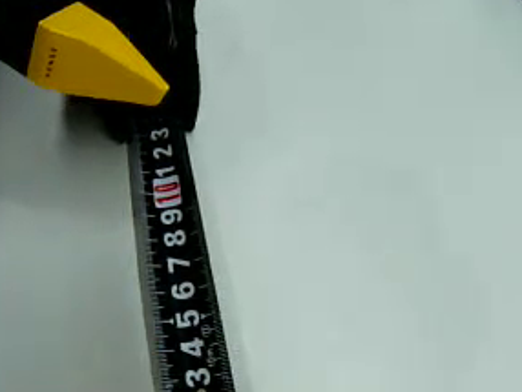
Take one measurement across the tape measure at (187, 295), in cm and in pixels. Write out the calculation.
Actual size ≈ 2.2 cm
Edges: (146, 304), (214, 290)
Size in the image = √((214 - 146)² + (304 - 290)²) = 69 px
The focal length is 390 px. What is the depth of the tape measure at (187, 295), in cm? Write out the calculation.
Depth = focal length × actual size / size in the image = 390 × 2.2 / 69 = 12.4 cm
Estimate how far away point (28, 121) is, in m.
0.178
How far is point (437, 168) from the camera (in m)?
0.165
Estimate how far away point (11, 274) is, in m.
0.149
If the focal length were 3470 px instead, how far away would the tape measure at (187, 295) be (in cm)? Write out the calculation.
Depth = focal length × actual size / size in the image = 3470 × 2.2 / 69 = 110.6 cm
